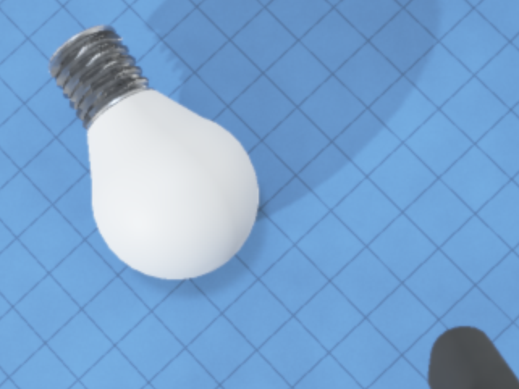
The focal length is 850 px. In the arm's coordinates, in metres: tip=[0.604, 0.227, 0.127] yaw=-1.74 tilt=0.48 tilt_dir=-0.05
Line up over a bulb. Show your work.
Bulb: pixel (154, 163)
Where the gripper would land: (187, 352)
Gap right in the image ≈ -0.007 m
Gap up in the image ≈ 0.054 m
Image right, in the arm's axes = (cos(yaw), sin(yaw)) = (cos(-1.74), sin(-1.74)) = (-0.168, -0.986)
Image up, in the arm's axes = (-sin(yaw), cos(yaw)) = (0.986, -0.168)
Move = gap right × image right + gap up × image up = -0.007 × (-0.168, -0.986) + 0.054 × (0.986, -0.168) = (0.054, -0.002) m
New position = tip + move = (0.604, 0.227) + (0.054, -0.002) = (0.658, 0.225) m
Length of the move = √(0.054² + (-0.002)²) = 0.054 m
Lined up before the move (within 0.02 m)? 0.054 ≥ 0.02, so no
